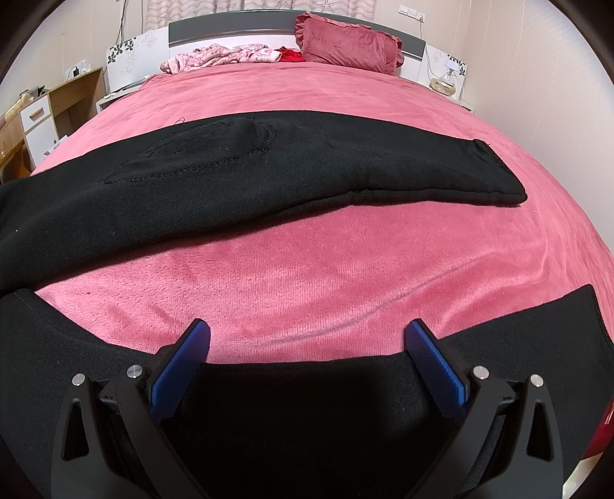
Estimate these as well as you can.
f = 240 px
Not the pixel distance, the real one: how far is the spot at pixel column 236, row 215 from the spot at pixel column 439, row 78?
The distance is about 202.6 cm.
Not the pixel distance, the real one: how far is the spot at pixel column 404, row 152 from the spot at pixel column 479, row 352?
The distance is about 17.9 cm.
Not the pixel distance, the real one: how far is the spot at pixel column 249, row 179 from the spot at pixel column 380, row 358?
The distance is about 12.2 cm.
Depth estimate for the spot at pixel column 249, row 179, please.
About 13.7 cm.
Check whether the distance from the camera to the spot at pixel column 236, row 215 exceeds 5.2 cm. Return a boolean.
true
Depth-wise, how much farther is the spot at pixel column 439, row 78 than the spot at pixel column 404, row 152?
The spot at pixel column 439, row 78 is farther by 102.1 cm.
